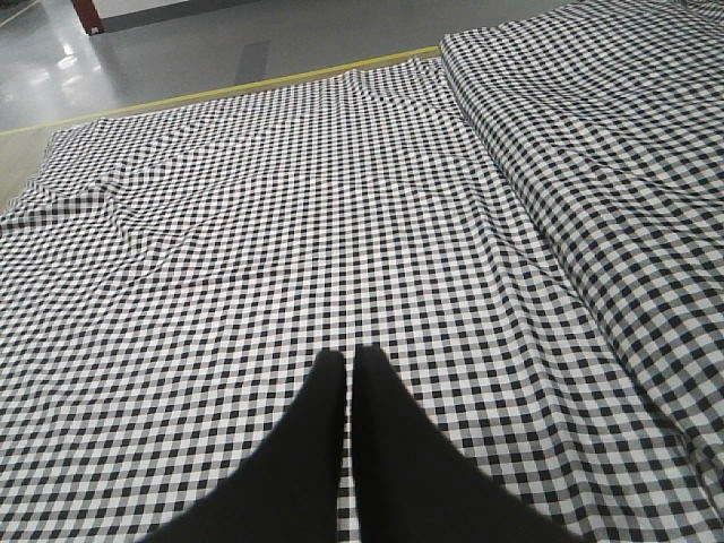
Looking through the camera, the spot at x=272, y=231 is about 92.5 cm away.
The scene depth at the spot at x=296, y=284 is 80.3 cm.
Looking through the camera, the spot at x=416, y=72 is about 135.2 cm away.
By my estimate, the spot at x=72, y=344 is 79.5 cm from the camera.
Between the spot at x=226, y=123 and the spot at x=342, y=341, the lens is nearest to the spot at x=342, y=341.
Measured point to point, the spot at x=272, y=231 and the spot at x=646, y=250 are 55.1 cm apart.
The scene depth at the spot at x=646, y=250 is 60.7 cm.
